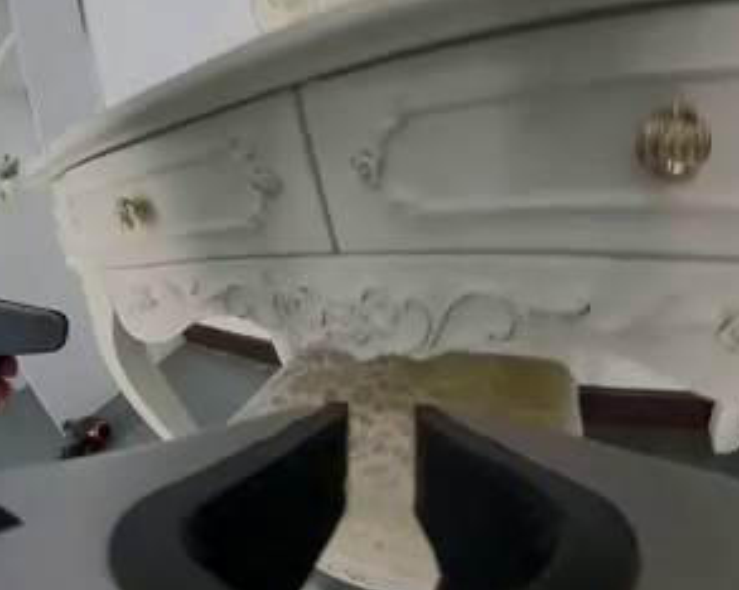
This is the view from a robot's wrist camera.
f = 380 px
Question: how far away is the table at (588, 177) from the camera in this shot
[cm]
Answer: It's 15.0 cm away.

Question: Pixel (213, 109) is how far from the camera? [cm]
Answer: Maybe 23.3 cm.

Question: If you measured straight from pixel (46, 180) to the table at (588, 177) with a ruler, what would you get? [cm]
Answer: That's roughly 58.7 cm.

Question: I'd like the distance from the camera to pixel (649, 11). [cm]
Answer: The camera is 9.9 cm from pixel (649, 11).

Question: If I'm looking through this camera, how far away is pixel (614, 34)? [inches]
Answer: About 4.4 in from the camera.

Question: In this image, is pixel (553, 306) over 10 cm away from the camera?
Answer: yes

